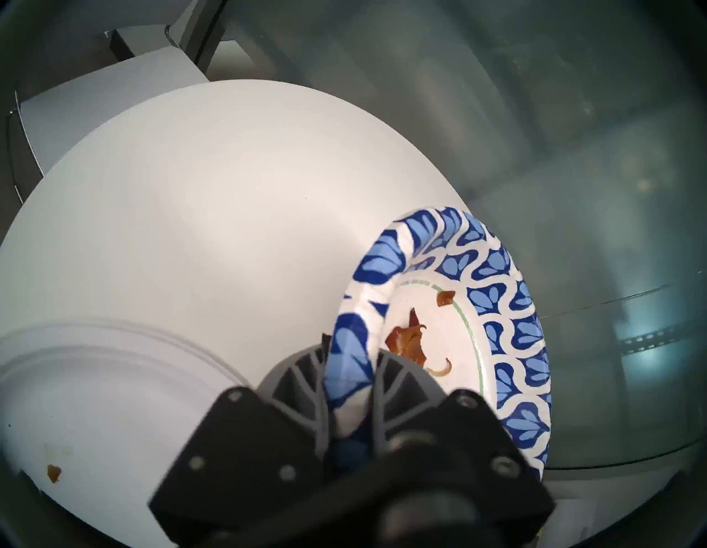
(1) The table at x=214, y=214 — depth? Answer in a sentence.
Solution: The table at x=214, y=214 has a depth from the camera of 23.0 cm.
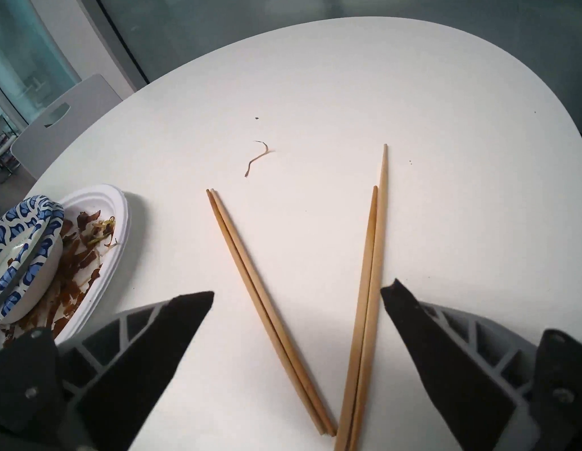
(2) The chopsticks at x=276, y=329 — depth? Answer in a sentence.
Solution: The chopsticks at x=276, y=329 has a depth from the camera of 17.8 cm.
